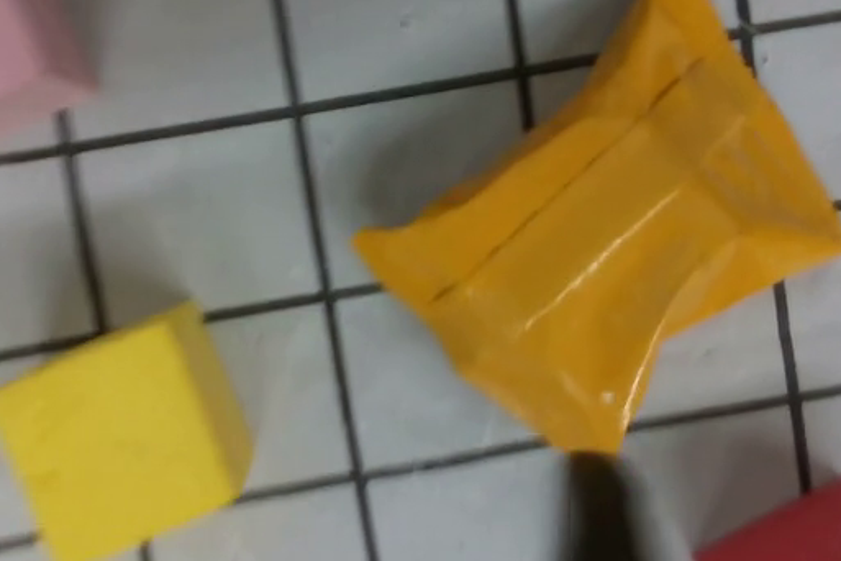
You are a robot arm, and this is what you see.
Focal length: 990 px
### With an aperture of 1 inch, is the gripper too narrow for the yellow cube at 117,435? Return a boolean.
True

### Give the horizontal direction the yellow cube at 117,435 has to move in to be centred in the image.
right

